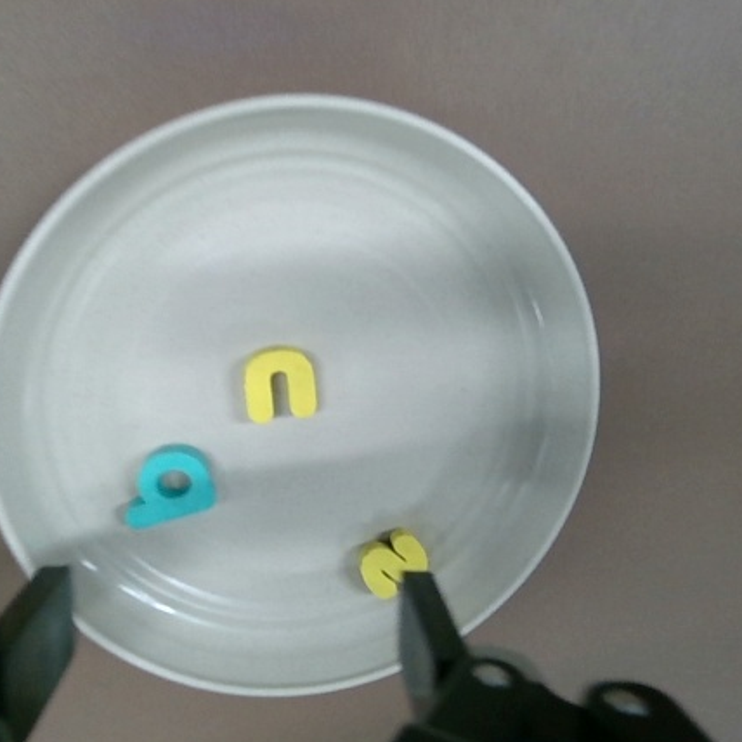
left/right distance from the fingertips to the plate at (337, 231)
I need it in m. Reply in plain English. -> The off-center distance of the plate from the gripper centerline is 0.028 m to the right.
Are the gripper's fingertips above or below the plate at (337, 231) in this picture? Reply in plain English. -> The gripper's fingertips appear below the plate at (337, 231) in the picture.
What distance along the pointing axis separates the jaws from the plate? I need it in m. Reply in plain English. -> The axial distance from the jaws to the plate is 0.067 m.
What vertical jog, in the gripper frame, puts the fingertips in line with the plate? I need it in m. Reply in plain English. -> In the gripper frame, the vertical correction needed to align with the plate is 0.092 m up.
